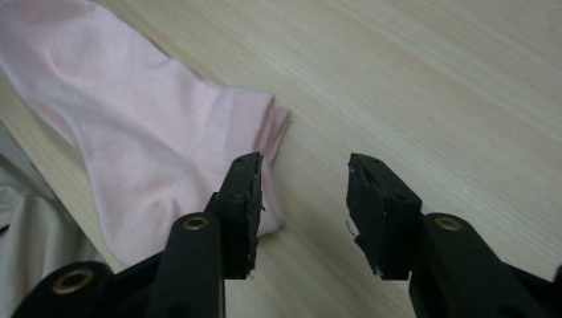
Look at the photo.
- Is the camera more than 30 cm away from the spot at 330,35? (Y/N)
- N
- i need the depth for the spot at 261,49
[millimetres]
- 170 mm
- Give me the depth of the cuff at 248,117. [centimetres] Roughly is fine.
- 14 cm
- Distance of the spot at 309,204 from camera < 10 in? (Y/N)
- Y
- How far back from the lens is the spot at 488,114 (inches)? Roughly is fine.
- 6 in
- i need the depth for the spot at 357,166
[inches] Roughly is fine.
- 4 in
